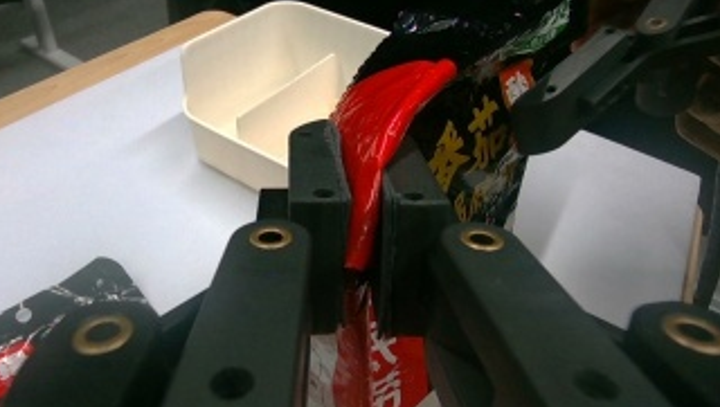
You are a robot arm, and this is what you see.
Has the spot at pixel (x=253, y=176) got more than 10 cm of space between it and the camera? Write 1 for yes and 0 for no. 1
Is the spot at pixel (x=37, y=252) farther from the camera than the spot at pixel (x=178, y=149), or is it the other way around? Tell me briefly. The spot at pixel (x=178, y=149) is further.
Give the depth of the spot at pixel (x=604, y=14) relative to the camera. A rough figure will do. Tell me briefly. 21 cm.
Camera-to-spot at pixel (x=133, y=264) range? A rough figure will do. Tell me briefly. It's about 31 cm away.
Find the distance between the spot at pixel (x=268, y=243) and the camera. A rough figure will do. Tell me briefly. 7 cm or so.
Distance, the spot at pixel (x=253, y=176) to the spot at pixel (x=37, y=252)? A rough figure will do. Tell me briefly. Roughly 15 cm in a straight line.
